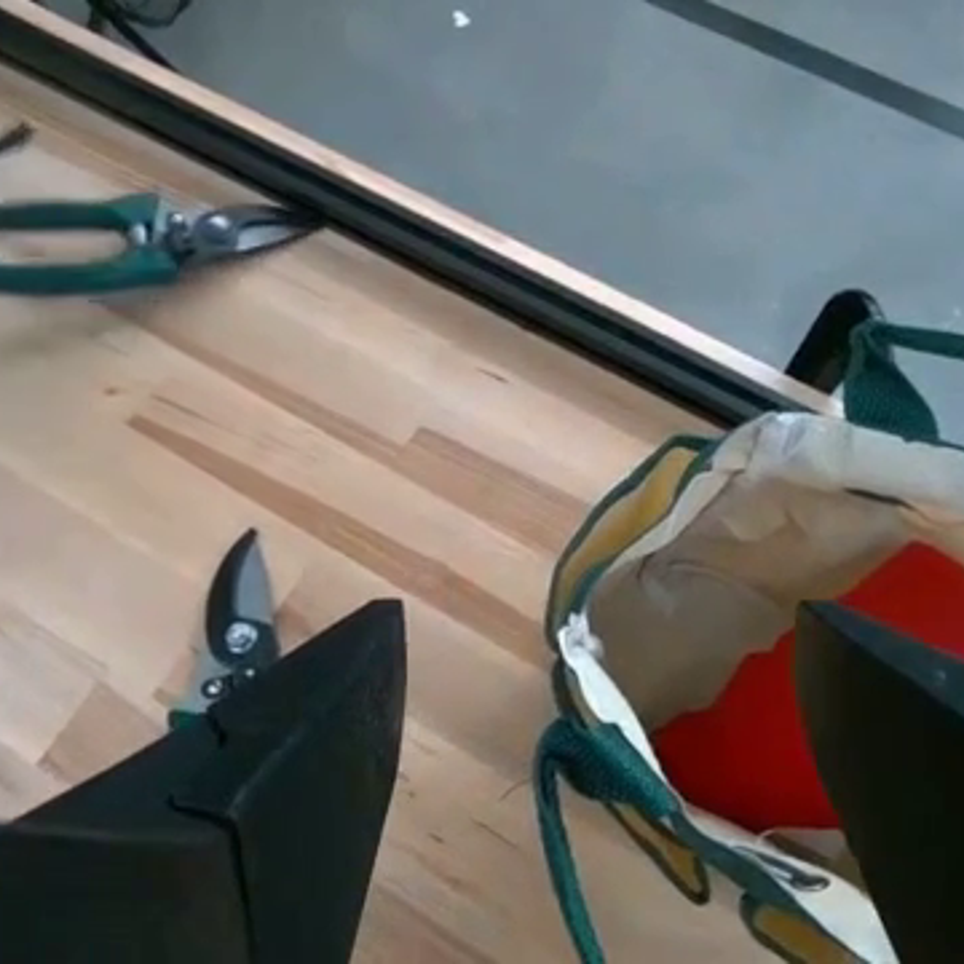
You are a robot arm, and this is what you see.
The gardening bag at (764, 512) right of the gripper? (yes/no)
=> Yes.
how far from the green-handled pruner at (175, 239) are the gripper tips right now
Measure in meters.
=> Roughly 0.393 m.
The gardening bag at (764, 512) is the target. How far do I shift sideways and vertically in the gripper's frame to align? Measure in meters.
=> Right 0.069 m, down 0.061 m.
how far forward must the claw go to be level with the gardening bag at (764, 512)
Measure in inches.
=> Roughly 7.2 in.
